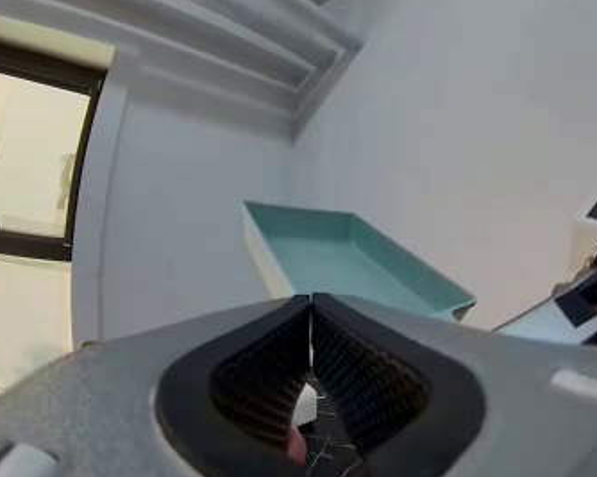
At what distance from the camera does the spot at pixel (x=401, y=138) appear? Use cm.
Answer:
Approx. 100.2 cm.
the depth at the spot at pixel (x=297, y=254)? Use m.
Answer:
Approx. 0.297 m.
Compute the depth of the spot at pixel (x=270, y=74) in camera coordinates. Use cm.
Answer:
Approx. 141.1 cm.
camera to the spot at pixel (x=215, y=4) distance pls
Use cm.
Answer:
Approx. 85.5 cm.
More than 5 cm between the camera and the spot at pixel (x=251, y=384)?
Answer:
Yes.
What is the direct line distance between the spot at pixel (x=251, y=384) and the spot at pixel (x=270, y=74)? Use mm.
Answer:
Approx. 1682 mm.
